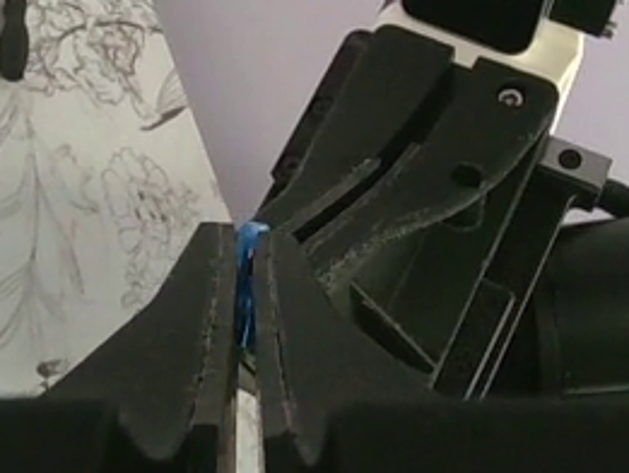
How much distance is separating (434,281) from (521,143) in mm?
39

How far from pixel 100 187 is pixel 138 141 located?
8.4 centimetres

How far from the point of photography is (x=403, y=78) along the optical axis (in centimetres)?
23.8

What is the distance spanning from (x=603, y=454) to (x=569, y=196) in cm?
22.2

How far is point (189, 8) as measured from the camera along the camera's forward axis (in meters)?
0.880

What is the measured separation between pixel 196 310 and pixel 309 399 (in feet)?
0.101

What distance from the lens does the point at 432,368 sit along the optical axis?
222mm

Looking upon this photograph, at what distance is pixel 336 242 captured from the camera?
17.9 cm

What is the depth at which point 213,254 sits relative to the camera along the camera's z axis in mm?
129

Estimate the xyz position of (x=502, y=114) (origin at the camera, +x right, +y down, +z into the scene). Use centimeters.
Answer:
(4.6, -3.0, 23.1)

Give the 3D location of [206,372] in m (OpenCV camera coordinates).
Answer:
(-0.011, 0.013, 0.095)

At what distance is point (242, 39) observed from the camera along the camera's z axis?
87.3 cm

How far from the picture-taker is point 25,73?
0.628 meters

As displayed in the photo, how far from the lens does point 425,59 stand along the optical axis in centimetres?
24.2

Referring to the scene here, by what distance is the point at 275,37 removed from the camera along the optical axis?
34.15 inches

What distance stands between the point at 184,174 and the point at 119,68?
0.105 metres

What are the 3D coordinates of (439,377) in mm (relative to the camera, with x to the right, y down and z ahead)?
(29, 32, 226)
